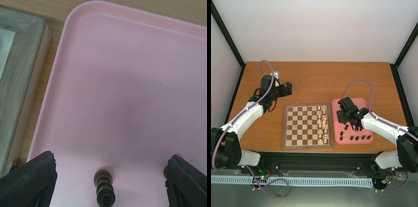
<question>In your own frame, how far and which ways do you need to move to touch the pink tray @ (146, 64)? In inches, please. Answer in JSON. Positive means left and up and forward.</question>
<answer>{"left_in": -1, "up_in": 1, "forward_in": 4}</answer>
